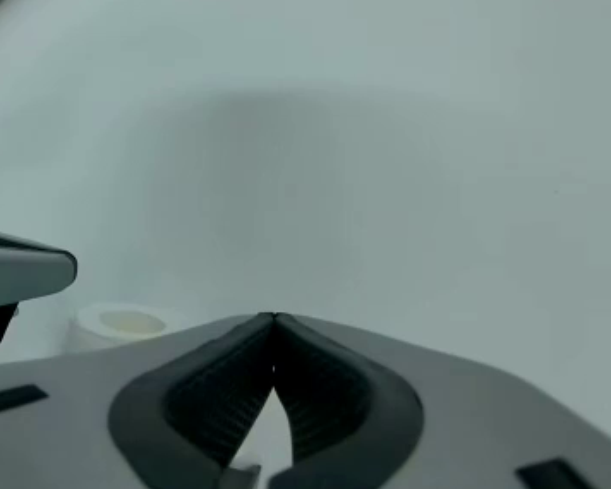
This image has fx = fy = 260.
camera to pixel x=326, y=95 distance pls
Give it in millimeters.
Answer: ~192 millimeters.
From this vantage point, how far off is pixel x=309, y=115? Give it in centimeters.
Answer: ~19.1 centimeters.
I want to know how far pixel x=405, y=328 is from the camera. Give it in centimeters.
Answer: ~16.9 centimeters.
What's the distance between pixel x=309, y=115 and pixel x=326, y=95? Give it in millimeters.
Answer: ~26 millimeters.
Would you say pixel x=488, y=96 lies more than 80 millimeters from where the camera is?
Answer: Yes.
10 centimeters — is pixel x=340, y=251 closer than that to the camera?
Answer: No.
